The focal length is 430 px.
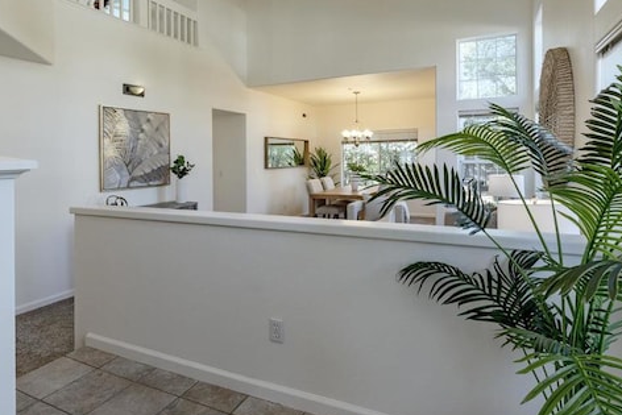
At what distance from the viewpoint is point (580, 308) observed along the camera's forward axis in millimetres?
1057

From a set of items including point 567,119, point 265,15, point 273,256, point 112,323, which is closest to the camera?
point 273,256

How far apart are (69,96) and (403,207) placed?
352 centimetres

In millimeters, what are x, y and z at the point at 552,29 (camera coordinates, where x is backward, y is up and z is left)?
(-3942, 1607, -2180)

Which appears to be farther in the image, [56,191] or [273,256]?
[56,191]

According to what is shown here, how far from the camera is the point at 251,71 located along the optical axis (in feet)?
23.2

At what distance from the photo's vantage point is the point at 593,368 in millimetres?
877

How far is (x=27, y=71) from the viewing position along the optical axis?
3683mm

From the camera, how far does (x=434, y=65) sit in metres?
5.98

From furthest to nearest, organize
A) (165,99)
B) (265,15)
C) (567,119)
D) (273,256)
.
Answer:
(265,15) → (165,99) → (567,119) → (273,256)

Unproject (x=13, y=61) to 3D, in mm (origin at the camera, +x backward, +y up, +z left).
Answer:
(-3572, 1261, 2563)

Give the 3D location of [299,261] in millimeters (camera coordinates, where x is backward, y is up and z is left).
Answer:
(-1994, -253, 54)

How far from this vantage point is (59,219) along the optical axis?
405cm

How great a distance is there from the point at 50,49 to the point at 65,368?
2939 millimetres

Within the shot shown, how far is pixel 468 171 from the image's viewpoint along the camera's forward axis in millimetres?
6370

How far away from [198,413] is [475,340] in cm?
130

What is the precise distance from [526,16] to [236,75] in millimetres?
4141

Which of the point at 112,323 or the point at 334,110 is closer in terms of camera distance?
the point at 112,323

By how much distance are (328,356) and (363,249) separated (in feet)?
1.76

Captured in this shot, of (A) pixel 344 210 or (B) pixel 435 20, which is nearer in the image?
(B) pixel 435 20

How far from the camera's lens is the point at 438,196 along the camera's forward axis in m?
1.39

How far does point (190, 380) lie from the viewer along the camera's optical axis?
7.52 feet

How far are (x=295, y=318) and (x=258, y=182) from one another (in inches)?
224
